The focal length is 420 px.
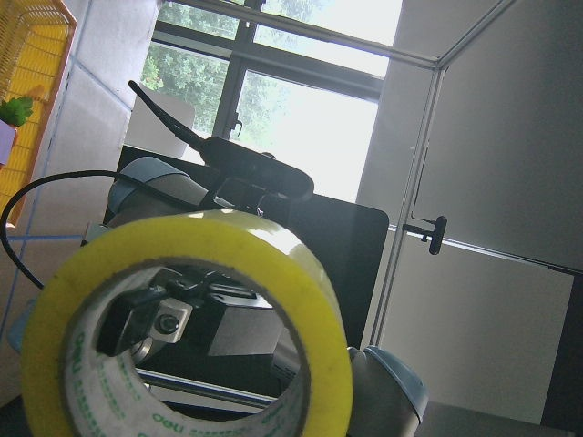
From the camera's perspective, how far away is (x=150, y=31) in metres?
1.32

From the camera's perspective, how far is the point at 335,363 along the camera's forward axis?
12.3 cm

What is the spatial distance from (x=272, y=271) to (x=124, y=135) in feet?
4.38

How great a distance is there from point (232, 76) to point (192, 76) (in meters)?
0.27

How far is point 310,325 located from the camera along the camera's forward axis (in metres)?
0.12

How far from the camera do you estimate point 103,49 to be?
104.7 centimetres

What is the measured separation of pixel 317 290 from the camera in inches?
4.74

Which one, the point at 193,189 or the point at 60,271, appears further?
the point at 193,189

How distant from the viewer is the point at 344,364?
0.12 m

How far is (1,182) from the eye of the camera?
73.0 cm

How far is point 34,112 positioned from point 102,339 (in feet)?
2.47

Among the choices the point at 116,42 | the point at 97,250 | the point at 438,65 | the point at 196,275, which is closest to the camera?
the point at 97,250

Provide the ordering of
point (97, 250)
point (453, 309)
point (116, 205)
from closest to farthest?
point (97, 250), point (116, 205), point (453, 309)

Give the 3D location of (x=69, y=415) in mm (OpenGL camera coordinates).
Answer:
(-70, -62, -134)

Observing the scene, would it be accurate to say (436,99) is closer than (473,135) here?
Yes

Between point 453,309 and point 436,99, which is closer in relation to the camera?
point 436,99

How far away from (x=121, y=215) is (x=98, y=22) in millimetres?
821

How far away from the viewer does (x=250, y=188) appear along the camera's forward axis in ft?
1.08

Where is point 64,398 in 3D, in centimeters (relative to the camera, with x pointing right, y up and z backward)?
(-7.1, -5.6, -13.2)

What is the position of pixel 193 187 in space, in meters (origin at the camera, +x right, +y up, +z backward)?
(-0.097, 0.034, -0.419)

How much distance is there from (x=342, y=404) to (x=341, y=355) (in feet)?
0.05

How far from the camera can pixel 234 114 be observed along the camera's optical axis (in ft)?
9.27

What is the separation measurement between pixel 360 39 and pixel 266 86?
159.0cm
